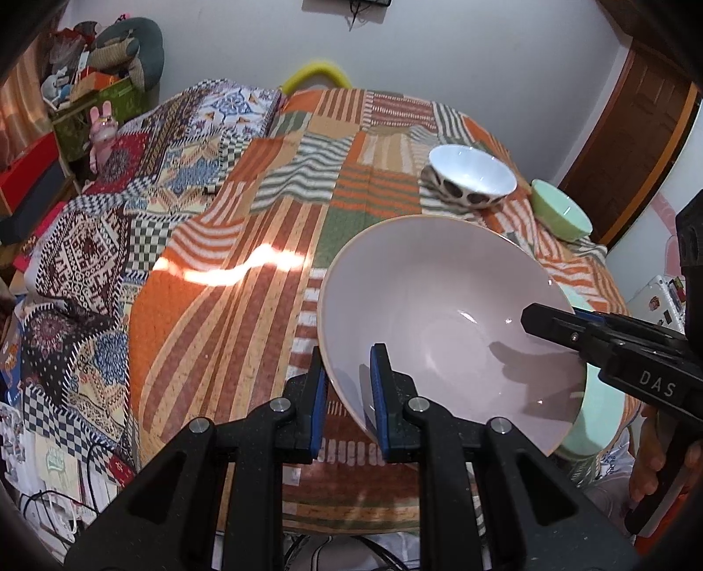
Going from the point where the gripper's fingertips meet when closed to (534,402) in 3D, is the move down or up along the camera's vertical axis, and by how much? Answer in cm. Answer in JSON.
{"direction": "down", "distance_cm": 3.5}

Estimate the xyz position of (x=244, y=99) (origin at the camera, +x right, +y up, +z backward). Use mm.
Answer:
(-268, 457, -515)

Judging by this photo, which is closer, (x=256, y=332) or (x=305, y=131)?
(x=256, y=332)

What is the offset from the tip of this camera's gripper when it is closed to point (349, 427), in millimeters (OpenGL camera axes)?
(-1, -61, -32)

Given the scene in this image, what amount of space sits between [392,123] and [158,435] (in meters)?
0.743

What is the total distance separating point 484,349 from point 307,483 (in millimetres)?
146

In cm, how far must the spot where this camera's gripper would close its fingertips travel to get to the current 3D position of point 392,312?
4.4

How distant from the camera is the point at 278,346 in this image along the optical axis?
189mm

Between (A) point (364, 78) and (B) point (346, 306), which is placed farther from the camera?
(A) point (364, 78)

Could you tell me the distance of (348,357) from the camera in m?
0.124

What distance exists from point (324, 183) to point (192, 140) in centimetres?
40.0

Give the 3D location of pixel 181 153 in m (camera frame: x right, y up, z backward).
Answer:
(-0.383, 0.293, -0.465)

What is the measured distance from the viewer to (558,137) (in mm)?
1463

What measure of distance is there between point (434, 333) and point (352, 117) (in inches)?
24.68

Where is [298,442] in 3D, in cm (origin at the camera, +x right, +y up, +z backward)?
(-1.5, -4.5, -6.7)

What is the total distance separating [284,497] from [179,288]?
21.1 cm

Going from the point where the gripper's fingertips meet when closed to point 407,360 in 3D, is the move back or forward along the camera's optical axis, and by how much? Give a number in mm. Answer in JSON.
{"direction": "forward", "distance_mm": 24}

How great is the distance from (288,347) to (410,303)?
9.3 centimetres

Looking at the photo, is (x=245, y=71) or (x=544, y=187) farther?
(x=245, y=71)

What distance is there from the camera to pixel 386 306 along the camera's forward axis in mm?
161

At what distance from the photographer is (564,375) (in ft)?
0.385

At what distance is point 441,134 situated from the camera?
57.7 cm

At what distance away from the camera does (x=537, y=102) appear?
48.43 inches

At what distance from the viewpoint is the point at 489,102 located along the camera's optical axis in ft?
4.199

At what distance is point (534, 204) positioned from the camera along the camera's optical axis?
1.223 feet

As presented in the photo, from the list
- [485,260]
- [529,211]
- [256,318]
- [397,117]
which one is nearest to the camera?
[485,260]

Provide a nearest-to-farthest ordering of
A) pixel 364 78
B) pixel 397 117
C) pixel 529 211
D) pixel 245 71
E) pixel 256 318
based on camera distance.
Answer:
pixel 256 318 < pixel 529 211 < pixel 397 117 < pixel 245 71 < pixel 364 78
